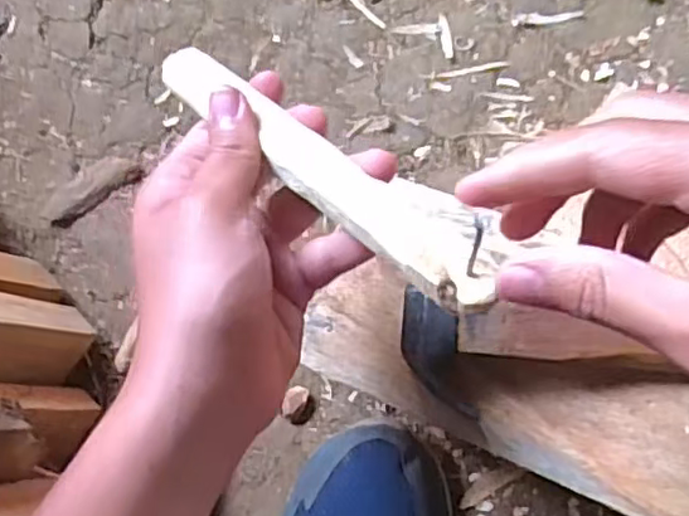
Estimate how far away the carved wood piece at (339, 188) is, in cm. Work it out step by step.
Endpoints: (162, 80), (499, 267)
Physical size ≈ 14.6 cm
Size in the image = √((499 − 162)² + (267 − 80)²) = 385 px
Focal length ≈ 750 px
Distance = focal length × physical size / size in the image = 750 × 14.6 / 385 = 28.4 cm
